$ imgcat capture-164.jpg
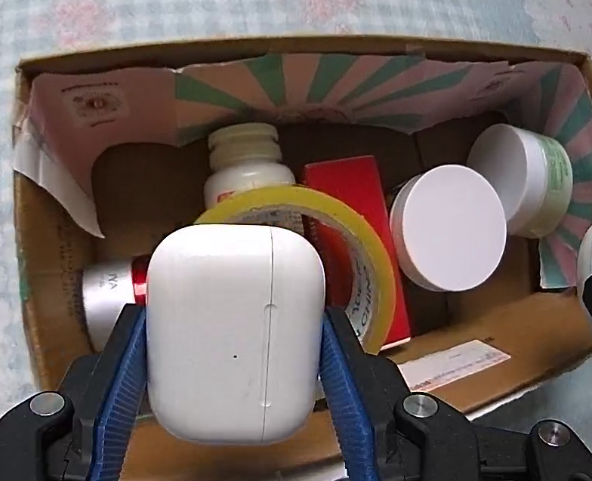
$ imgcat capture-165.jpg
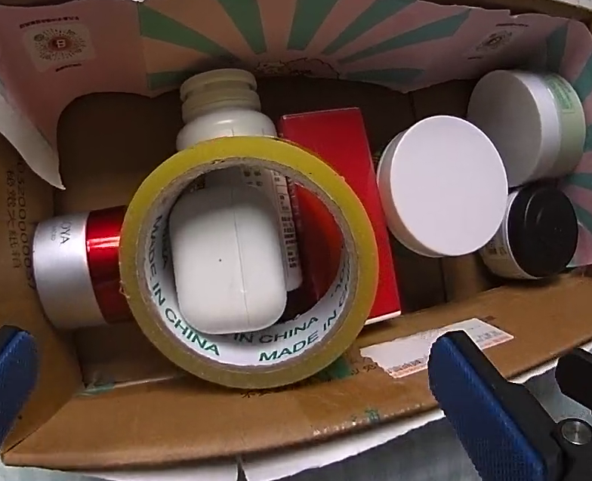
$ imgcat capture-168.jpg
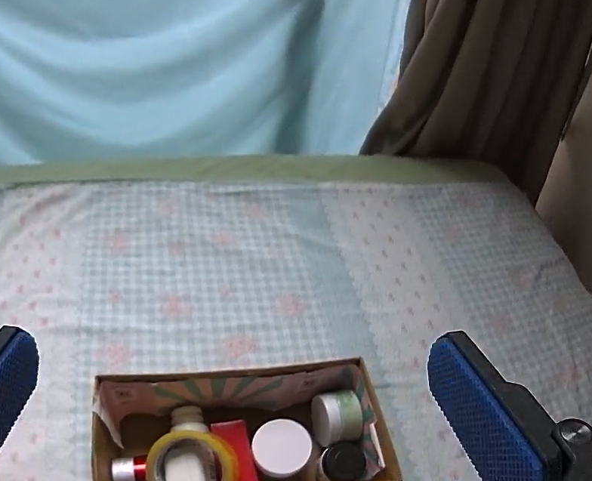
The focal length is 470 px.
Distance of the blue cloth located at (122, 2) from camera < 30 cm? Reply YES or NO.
NO

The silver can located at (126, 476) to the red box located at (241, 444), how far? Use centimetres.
~14 cm

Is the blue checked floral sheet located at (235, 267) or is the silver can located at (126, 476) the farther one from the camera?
the blue checked floral sheet

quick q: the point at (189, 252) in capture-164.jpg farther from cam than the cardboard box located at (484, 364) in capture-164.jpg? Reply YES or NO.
NO

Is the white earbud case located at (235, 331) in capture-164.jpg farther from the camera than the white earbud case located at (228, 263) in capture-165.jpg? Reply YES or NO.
NO

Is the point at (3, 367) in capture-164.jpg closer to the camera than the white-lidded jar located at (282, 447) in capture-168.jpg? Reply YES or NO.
YES

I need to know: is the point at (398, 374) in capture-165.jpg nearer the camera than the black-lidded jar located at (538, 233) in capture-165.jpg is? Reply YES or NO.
YES

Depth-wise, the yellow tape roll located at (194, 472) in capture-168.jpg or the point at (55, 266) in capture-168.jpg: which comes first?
the yellow tape roll located at (194, 472) in capture-168.jpg

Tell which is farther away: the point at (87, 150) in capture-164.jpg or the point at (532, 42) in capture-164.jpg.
the point at (532, 42) in capture-164.jpg

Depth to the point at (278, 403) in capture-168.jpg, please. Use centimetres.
~56 cm

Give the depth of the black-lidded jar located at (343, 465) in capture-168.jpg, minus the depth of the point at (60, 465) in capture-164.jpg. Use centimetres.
44 cm

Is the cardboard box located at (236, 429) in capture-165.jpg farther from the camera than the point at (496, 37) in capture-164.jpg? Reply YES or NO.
NO

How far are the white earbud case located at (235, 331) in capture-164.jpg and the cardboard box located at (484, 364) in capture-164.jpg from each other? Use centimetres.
~17 cm

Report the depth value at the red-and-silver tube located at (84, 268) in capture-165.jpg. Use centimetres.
~17 cm

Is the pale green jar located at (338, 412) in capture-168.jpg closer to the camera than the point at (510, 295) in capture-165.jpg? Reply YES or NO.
NO

